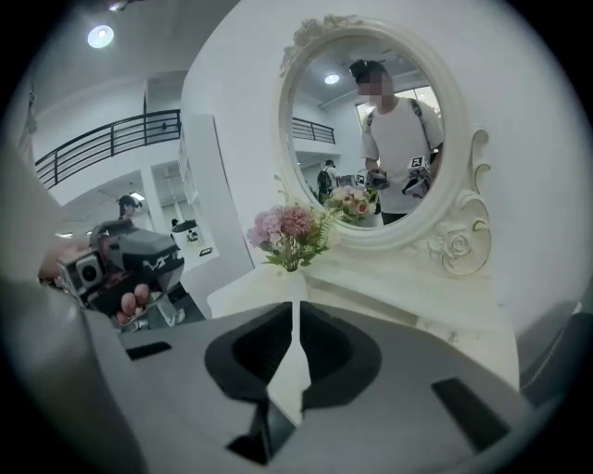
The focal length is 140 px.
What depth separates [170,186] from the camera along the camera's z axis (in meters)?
2.791

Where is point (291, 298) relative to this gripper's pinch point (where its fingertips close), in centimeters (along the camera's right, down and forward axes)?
(-0.8, 14.8, 32.4)

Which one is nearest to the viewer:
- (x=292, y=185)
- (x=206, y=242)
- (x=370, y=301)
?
(x=370, y=301)

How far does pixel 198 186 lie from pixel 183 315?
1.609 metres

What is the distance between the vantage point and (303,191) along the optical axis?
1.538ft

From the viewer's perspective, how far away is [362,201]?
1.492ft

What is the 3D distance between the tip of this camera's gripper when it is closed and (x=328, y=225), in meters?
0.209

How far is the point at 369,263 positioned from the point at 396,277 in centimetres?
8.5

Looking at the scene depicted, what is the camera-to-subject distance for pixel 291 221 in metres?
0.273

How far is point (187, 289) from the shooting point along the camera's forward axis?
85.2 cm

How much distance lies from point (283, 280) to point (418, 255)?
1.468 feet

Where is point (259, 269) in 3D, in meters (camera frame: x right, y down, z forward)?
(-0.175, 0.163, 0.658)

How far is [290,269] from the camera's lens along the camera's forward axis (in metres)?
0.372

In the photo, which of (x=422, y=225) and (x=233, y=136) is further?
(x=233, y=136)

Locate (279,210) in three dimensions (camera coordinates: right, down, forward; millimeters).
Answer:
(-35, -55, 295)

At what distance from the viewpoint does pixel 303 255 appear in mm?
356

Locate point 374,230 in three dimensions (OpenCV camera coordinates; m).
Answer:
(0.206, -0.014, 0.337)

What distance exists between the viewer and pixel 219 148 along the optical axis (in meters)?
0.884

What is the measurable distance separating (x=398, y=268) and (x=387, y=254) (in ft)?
0.154

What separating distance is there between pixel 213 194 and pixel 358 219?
0.970m

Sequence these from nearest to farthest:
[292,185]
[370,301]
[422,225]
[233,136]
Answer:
[422,225] < [370,301] < [292,185] < [233,136]

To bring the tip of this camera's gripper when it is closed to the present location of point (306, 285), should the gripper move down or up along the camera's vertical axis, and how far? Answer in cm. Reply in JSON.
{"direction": "down", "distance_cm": 8.9}

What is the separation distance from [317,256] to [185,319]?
6.315 feet

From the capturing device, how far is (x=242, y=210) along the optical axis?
953mm

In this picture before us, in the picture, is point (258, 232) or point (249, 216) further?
point (249, 216)

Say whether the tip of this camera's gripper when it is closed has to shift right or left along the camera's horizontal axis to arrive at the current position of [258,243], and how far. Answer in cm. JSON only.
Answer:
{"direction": "left", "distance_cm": 8.2}

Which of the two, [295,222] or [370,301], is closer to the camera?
[295,222]
